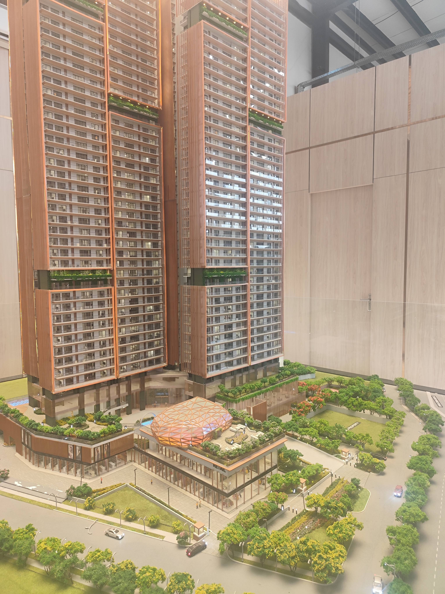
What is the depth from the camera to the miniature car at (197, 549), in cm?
109.5
